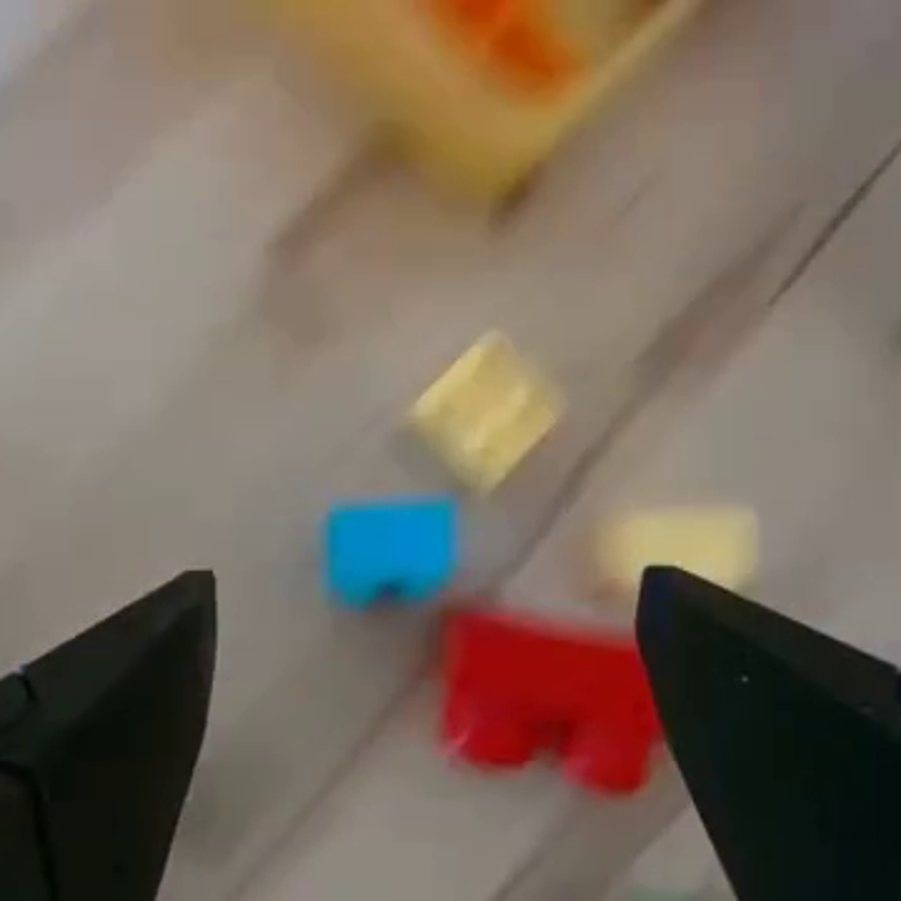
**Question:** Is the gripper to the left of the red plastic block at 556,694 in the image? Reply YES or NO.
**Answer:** YES

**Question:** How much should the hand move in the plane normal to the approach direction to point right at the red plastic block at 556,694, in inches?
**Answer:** Move 1.5 inches right and 2.7 inches down.

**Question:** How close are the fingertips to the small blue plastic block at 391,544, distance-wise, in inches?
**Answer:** Close to 3.8 inches.

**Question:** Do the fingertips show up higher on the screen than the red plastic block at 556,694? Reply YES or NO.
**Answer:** YES.

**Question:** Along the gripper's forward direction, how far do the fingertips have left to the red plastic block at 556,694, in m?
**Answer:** I'd say 0.074 metres.

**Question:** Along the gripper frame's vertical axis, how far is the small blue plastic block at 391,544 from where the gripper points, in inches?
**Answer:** Move the gripper 1.4 inches down.

